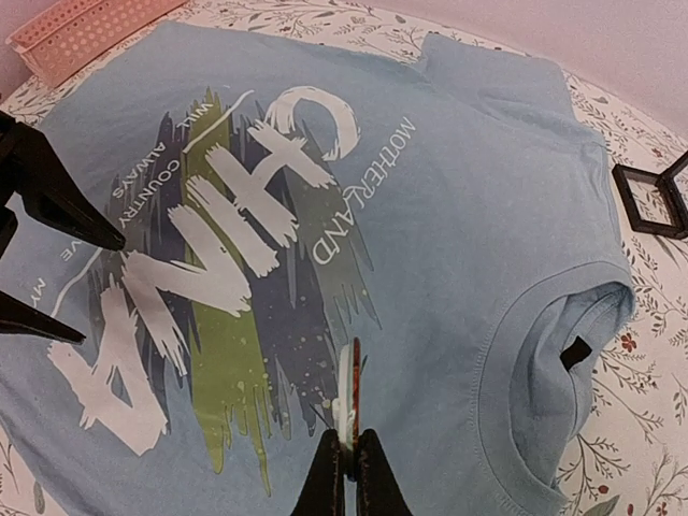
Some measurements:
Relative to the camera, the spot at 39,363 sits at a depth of 0.197 meters.
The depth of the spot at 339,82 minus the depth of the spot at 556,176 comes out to 0.061 meters.
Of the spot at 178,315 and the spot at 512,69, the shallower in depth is the spot at 178,315.
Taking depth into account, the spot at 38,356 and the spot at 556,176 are 0.437 meters apart.
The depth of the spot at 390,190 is 0.263 meters.
